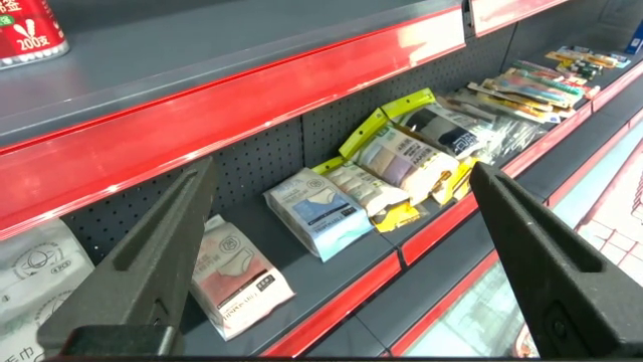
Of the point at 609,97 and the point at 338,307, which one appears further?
the point at 609,97

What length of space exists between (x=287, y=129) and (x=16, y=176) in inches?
22.11

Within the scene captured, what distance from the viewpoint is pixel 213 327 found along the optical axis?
0.514m

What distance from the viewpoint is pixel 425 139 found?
71.6cm

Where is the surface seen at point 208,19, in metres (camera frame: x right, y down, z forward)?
(-0.098, -0.147, 0.283)

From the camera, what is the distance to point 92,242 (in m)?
0.582

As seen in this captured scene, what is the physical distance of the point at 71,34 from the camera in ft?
0.882

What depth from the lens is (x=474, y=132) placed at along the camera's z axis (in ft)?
2.273

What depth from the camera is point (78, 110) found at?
0.566ft

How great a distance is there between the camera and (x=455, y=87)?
988 millimetres

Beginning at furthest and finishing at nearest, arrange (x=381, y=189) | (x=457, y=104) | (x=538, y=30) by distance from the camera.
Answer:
(x=538, y=30), (x=457, y=104), (x=381, y=189)

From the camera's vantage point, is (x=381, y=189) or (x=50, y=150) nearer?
(x=50, y=150)

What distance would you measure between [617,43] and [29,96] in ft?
5.930

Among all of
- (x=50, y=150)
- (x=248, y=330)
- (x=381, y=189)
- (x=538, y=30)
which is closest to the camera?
(x=50, y=150)

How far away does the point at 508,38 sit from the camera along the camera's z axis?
3.469ft

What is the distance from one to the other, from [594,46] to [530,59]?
1.041ft

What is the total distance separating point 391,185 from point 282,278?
305 mm

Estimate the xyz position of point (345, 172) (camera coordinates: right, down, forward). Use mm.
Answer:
(51, -37, 724)

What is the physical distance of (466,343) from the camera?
98.3 centimetres

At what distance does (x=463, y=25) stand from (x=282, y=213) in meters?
0.444

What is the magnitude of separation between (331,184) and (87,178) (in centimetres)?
51.8

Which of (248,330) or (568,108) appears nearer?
(248,330)

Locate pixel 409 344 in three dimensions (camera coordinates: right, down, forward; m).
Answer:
(0.243, 0.428, 0.917)
